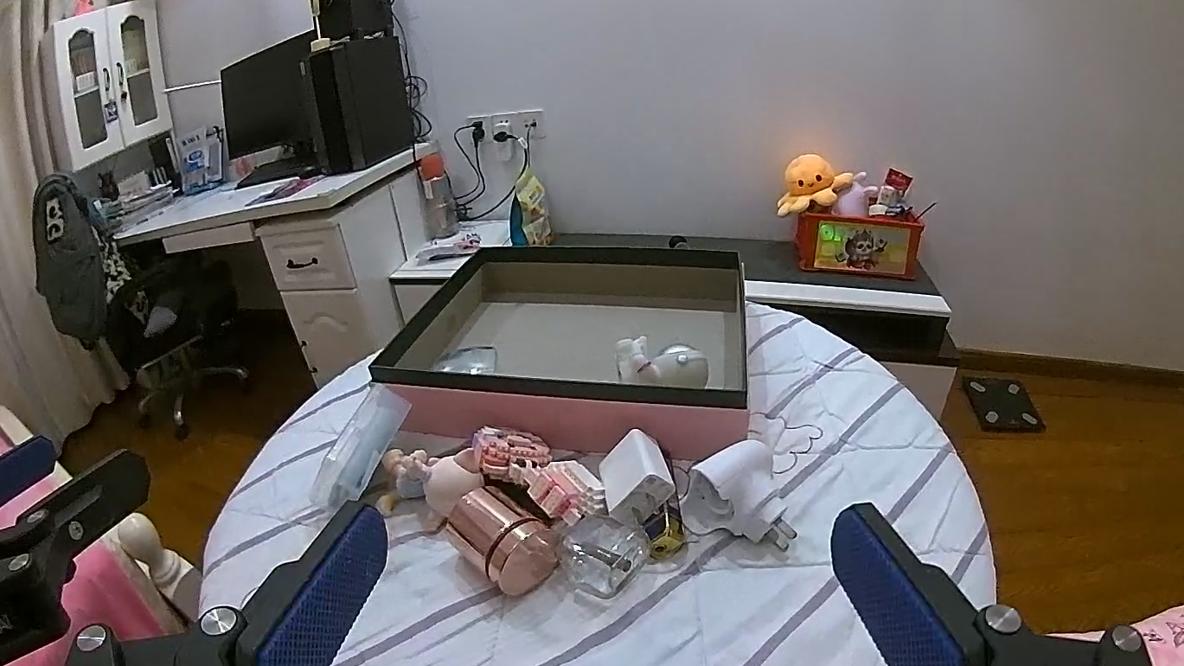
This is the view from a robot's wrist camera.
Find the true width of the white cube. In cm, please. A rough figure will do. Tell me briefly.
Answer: I'd estimate 4cm.
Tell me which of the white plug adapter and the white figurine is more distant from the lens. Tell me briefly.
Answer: The white figurine, by depth.
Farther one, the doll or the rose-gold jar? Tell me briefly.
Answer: The doll sits farther back.
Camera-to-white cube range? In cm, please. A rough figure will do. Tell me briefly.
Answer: Depth: 31cm.
